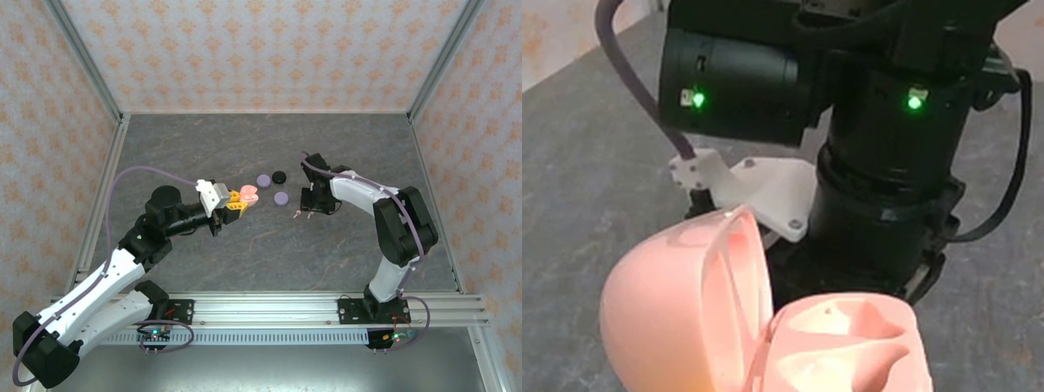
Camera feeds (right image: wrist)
Please tell me the depth of the charging case at pixel (833, 381) as seen from the camera. 8.7 cm
What's the distance to the point at (755, 196) from the camera position? 37.3 cm
Can you estimate how far the point at (982, 101) is from the point at (757, 109)? 9.3 cm
Tell me: the point at (1002, 56) or the point at (785, 195), which is nearer the camera? the point at (1002, 56)
Give me the depth of the point at (982, 101). 30.4 cm
